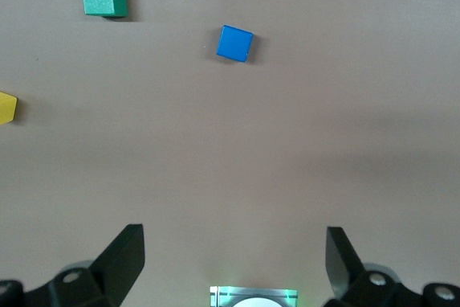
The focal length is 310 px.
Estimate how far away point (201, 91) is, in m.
0.572
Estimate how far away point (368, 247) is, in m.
0.656
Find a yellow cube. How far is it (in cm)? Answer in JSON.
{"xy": [8, 102], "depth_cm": 56.1}
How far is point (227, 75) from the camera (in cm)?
56.5
